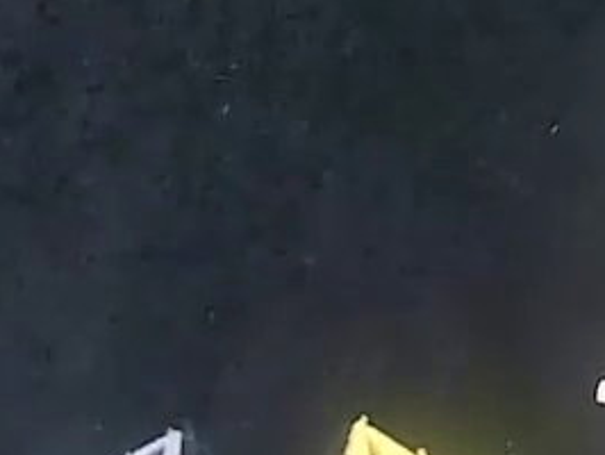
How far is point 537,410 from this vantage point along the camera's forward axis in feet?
0.63

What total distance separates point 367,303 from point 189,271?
0.04 meters

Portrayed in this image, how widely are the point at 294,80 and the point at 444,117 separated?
0.104 feet

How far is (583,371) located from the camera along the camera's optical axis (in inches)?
7.62

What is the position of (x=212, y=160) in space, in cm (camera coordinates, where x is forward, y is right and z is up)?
(20.9, -1.8, 1.3)

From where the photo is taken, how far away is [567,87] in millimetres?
216

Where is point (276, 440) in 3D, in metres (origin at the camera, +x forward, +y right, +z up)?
(0.189, -0.005, -0.039)

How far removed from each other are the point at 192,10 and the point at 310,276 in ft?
0.21

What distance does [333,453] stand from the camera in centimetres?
18.8

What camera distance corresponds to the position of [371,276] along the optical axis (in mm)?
200

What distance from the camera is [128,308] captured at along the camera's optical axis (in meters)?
0.20

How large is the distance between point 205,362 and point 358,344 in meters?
0.03

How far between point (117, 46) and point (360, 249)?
67 millimetres

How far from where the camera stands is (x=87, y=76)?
0.710 ft

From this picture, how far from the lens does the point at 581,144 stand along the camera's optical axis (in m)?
0.21

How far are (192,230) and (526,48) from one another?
80 millimetres

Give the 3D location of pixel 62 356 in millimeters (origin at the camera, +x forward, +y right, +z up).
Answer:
(194, -45, -24)

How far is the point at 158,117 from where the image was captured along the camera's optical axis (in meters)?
0.21
